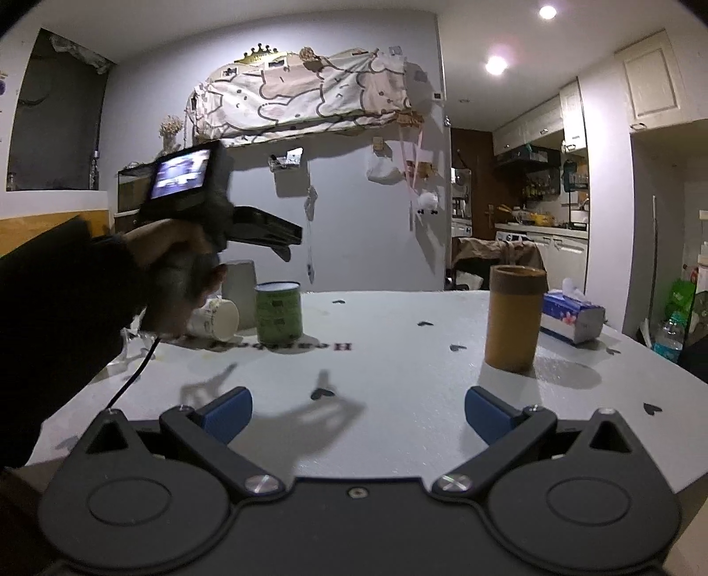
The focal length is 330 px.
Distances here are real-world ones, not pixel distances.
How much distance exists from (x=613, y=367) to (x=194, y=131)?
160.9cm

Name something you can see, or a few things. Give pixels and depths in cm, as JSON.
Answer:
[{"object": "tall tan cylinder", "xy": [513, 317], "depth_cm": 35.6}, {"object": "blue tissue pack", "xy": [571, 317], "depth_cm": 42.5}]

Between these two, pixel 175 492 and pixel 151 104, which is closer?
pixel 175 492

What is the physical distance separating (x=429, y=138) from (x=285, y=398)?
4.169 feet

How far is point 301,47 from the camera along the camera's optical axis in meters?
1.135

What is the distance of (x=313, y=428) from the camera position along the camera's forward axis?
27.9cm

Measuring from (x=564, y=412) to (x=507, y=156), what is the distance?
3.269 metres

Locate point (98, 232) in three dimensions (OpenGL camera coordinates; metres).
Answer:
(-1.329, 0.377, -1.240)

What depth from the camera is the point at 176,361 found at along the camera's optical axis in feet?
1.340

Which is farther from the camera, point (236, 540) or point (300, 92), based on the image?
point (300, 92)

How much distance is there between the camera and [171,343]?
471 mm

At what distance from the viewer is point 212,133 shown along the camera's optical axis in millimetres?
1196

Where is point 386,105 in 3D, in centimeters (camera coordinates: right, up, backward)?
(10.0, 83.2, -117.3)

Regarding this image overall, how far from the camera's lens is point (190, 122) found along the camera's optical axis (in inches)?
47.75

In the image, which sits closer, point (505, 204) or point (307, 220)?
point (307, 220)

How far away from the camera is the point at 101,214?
1255 mm

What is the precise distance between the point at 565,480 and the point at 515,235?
10.309ft

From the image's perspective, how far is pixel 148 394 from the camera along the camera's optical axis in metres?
0.316
